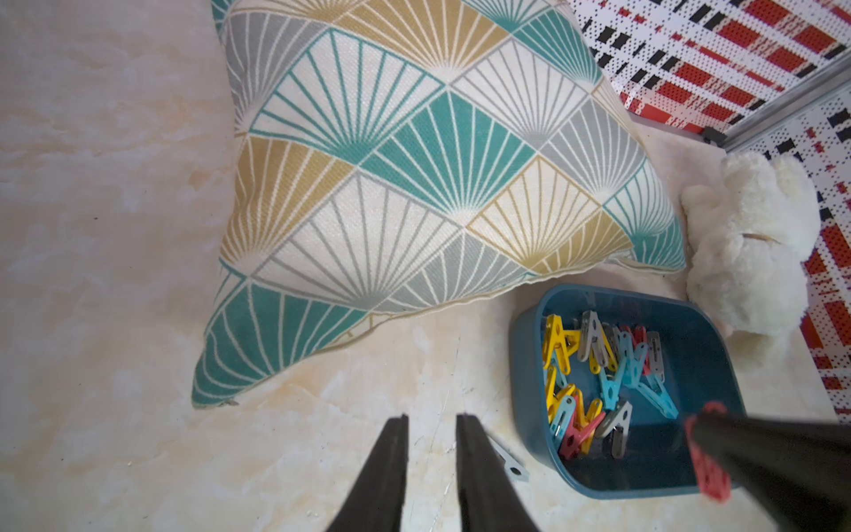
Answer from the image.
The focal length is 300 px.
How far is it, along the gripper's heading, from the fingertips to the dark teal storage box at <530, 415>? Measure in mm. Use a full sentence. The forward offset of the dark teal storage box at <530, 415> from the gripper's fingertips along the approach axis is 114 mm.
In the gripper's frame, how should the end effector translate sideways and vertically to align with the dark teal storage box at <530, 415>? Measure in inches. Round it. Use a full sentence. The sideways and vertical offset from the gripper's axis to the dark teal storage box at <530, 415> is 3 in to the right and 6 in down.
